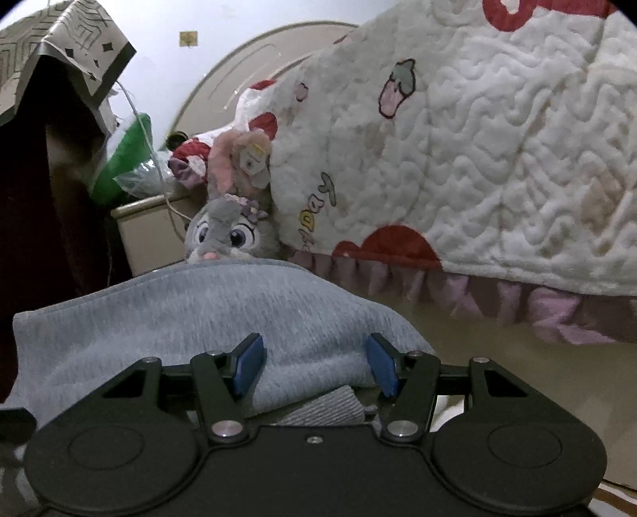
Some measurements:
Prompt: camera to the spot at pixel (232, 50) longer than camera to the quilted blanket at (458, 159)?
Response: yes

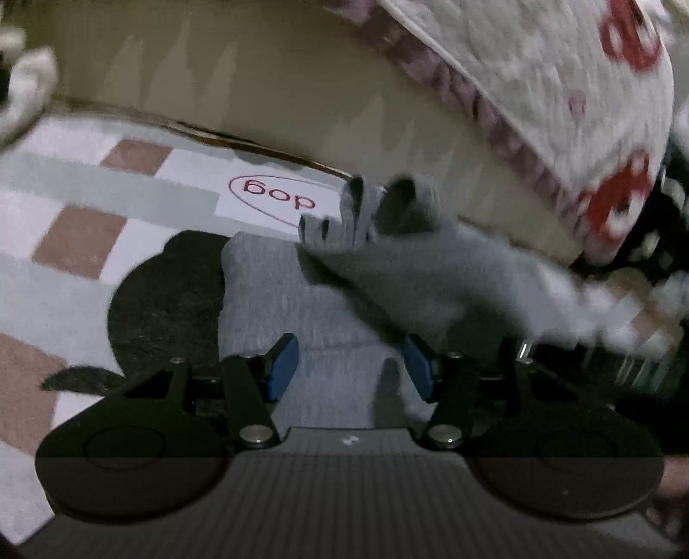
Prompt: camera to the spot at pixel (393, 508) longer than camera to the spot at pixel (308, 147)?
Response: no

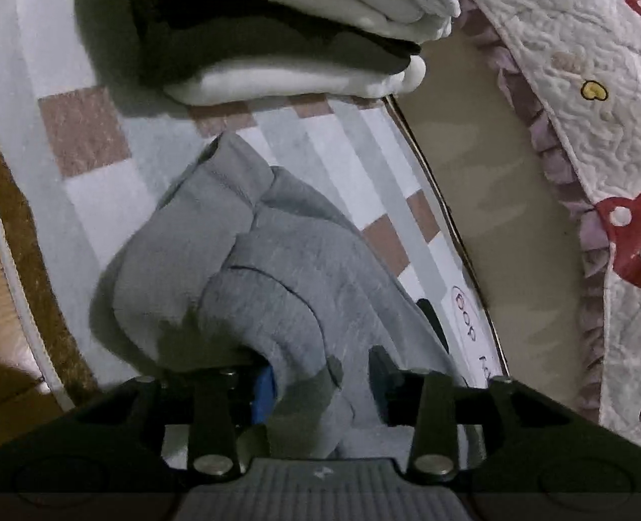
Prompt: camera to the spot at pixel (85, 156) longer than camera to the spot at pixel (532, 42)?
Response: no

